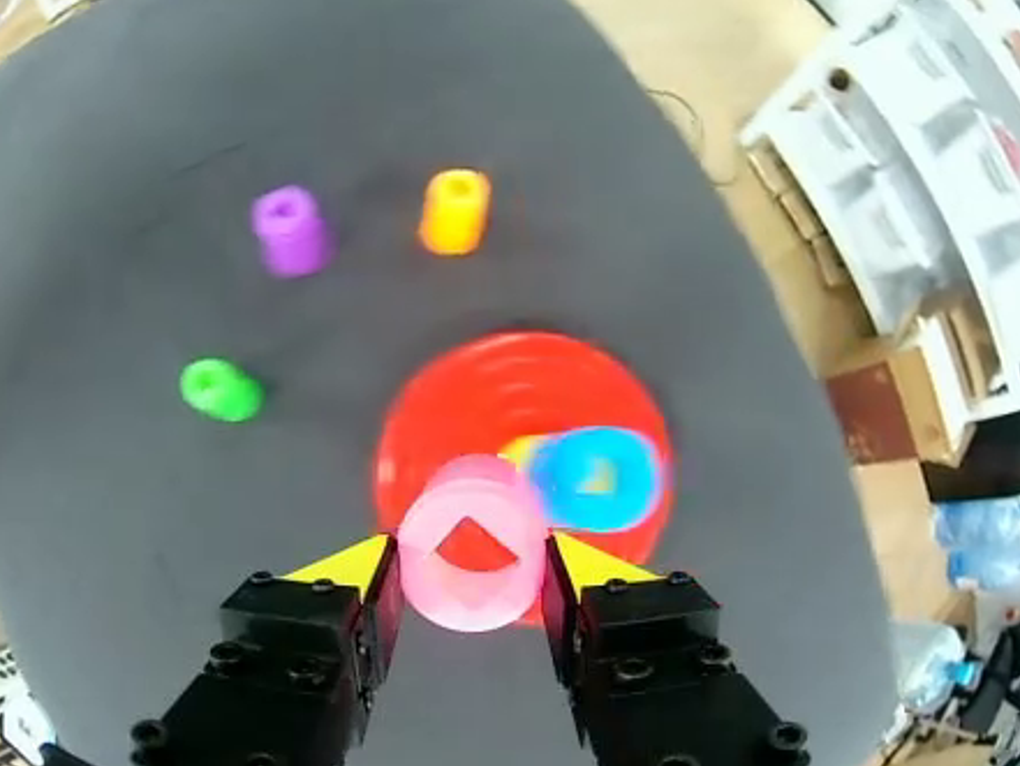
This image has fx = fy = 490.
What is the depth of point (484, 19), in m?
0.360
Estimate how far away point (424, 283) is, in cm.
29.9
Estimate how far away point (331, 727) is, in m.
0.057
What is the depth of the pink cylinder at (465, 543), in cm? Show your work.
Physical span ≈ 3.6 cm
Edges: (398, 543), (544, 543)
Span in the image = 544 − 398 = 146 px
Depth = focal length × physical span ÷ span in the image = 490 × 3.6 ÷ 146 = 12.1 cm
